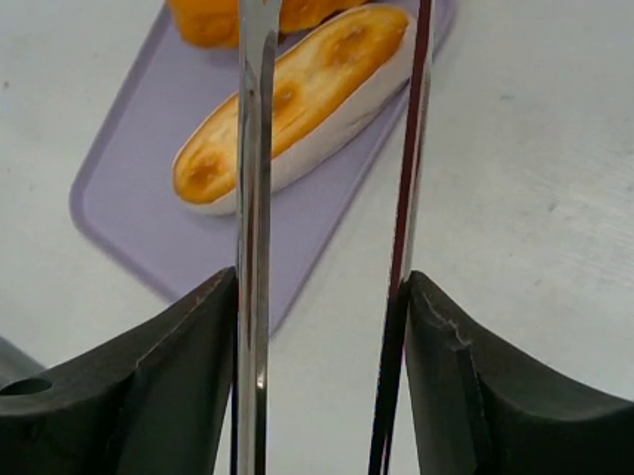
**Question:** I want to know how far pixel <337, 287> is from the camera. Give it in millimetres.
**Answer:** about 416 mm

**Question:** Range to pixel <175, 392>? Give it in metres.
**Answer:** about 0.095 m

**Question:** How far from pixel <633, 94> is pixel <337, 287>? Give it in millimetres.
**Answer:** about 230 mm

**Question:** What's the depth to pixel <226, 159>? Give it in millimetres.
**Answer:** about 398 mm

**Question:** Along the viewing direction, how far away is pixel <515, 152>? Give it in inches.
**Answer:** about 14.6 in

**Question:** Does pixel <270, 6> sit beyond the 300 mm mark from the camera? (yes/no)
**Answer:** no

